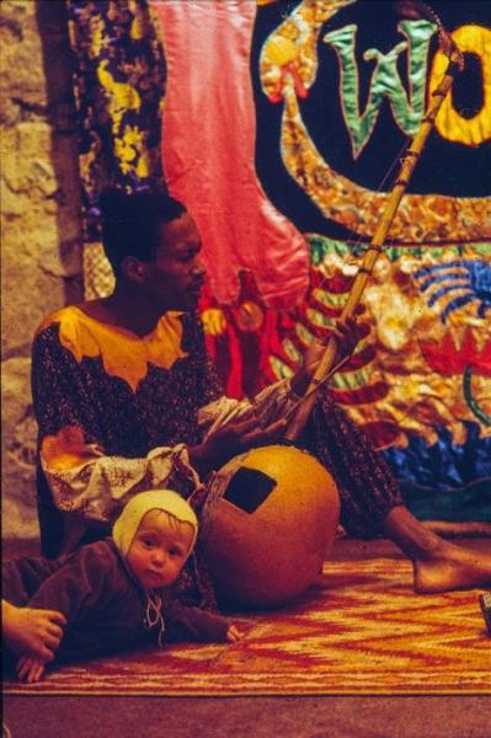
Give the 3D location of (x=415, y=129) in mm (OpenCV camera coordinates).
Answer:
(632, -890, 8429)

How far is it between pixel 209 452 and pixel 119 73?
2.82m

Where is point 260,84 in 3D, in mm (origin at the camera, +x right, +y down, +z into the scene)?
(57, -1096, 8718)

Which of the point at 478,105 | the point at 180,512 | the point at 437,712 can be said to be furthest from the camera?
the point at 478,105

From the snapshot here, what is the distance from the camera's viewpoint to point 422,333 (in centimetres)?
856

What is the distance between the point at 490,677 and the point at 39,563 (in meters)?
1.36

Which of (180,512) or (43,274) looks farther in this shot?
(43,274)

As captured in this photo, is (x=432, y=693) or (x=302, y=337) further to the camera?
(x=302, y=337)

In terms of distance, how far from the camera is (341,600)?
22.8 feet

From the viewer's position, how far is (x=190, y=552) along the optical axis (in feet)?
20.9

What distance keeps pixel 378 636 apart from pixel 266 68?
3.17 m

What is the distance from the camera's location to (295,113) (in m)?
8.69

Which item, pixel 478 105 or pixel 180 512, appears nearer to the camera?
pixel 180 512

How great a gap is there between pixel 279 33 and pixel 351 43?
1.05ft

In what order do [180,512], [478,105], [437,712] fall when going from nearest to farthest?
[437,712] < [180,512] < [478,105]

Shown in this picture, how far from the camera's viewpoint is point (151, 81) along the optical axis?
8.88m

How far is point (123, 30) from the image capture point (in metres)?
8.85

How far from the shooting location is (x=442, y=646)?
5.86 meters

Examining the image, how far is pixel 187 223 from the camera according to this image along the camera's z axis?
22.6 ft

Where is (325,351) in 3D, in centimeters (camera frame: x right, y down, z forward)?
(25, -6, 707)

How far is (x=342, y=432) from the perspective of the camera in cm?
723

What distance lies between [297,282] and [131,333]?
1907 millimetres

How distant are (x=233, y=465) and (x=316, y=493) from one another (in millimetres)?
268
